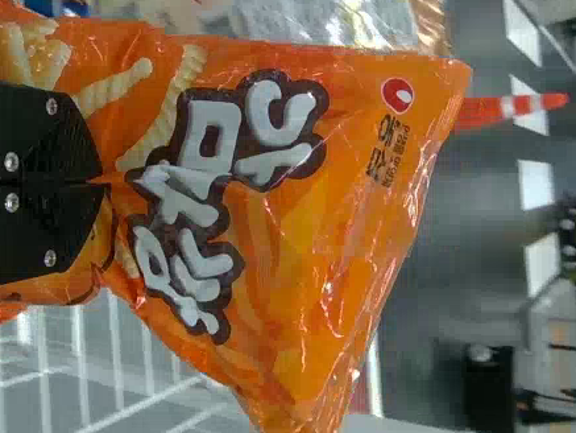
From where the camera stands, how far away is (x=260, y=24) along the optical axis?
25.6cm

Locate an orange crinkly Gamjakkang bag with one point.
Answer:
(305, 234)

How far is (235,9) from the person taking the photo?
0.842 ft

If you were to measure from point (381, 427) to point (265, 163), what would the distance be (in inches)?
9.01

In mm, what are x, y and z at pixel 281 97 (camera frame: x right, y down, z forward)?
(-2, -33, 141)

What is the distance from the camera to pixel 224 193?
0.14 meters

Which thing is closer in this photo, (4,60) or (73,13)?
(4,60)

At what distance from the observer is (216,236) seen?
0.14 metres

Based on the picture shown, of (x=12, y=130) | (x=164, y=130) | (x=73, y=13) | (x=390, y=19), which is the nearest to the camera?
(x=12, y=130)

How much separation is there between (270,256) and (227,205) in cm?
1.8

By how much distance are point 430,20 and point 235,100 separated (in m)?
0.15

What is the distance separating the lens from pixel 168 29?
0.877 feet

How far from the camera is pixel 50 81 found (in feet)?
0.48

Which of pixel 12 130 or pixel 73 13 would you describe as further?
pixel 73 13

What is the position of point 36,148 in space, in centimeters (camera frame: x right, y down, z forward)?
(-6.4, -1.7, 12.9)

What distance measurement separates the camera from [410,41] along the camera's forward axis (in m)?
0.25

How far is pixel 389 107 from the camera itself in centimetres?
14.8

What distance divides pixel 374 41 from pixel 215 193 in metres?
0.15
